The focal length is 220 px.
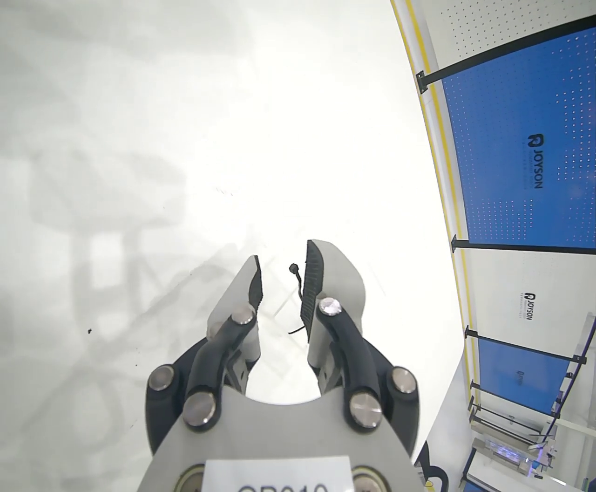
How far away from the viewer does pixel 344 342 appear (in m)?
0.072

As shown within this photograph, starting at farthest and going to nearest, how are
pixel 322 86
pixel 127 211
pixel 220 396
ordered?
pixel 322 86 → pixel 127 211 → pixel 220 396

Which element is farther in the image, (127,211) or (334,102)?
(334,102)

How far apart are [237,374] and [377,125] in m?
0.310

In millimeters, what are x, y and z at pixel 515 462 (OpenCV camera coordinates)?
(3240, 3074, 2720)

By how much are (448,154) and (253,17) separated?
2140 millimetres

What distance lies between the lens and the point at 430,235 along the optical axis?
0.404m

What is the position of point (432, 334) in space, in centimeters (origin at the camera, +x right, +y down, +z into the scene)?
(29.3, 18.2, 44.9)

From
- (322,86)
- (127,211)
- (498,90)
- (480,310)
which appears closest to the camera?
(127,211)

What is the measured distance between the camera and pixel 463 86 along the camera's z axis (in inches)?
55.23

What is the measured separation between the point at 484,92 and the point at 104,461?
2.158 meters

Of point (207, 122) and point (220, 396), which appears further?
point (207, 122)

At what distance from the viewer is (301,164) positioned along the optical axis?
20.6 cm

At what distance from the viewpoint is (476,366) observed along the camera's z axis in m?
2.792

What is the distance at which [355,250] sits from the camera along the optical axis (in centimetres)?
26.5

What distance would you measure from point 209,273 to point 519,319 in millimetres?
3087

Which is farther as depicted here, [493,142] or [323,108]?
[493,142]

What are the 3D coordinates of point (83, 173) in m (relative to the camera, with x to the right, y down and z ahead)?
(-0.106, -0.037, 0.110)

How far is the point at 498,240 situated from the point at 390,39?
227.4 centimetres

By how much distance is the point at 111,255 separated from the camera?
0.119m

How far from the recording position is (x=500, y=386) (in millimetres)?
2683

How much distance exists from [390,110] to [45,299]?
0.382m

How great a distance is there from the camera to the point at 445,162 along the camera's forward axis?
180.1 cm
